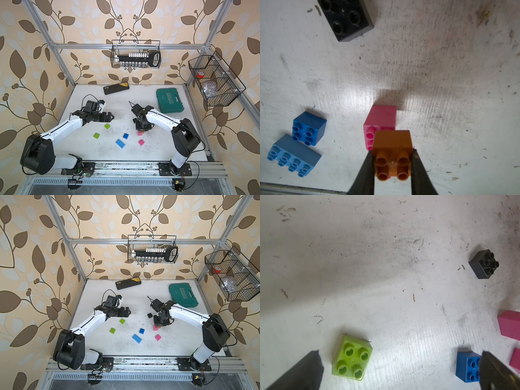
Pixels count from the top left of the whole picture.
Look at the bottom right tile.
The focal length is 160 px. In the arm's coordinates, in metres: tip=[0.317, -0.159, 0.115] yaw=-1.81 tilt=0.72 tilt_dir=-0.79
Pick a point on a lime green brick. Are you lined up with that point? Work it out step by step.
Lime green brick: pixel (352, 357)
Spot straight below the gripper: (364, 326)
Error right in the picture ≈ -0.016 m
Error up in the picture ≈ -0.023 m
Picture right, in the arm's axes = (cos(yaw), sin(yaw)) = (cos(-1.81), sin(-1.81)) = (-0.237, -0.972)
Picture up, in the arm's axes = (-sin(yaw), cos(yaw)) = (0.972, -0.237)
Move = error right × picture right + error up × picture up = -0.016 × (-0.237, -0.972) + (-0.023) × (0.972, -0.237) = (-0.019, 0.021) m
New position = tip + move = (0.317, -0.159) + (-0.019, 0.021) = (0.298, -0.138) m
Distance to move = √((-0.019)² + 0.021²) = 0.028 m
Lined up (within 0.02 m)? 0.028 ≥ 0.02, so no
